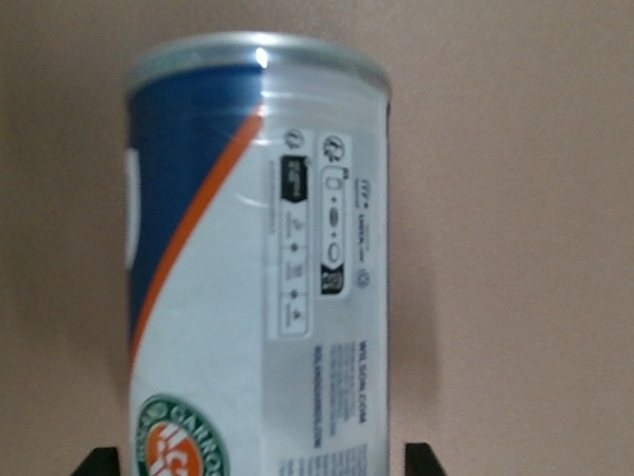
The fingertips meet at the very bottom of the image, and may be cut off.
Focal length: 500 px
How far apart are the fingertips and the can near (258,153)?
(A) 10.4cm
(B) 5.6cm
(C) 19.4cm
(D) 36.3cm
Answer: A
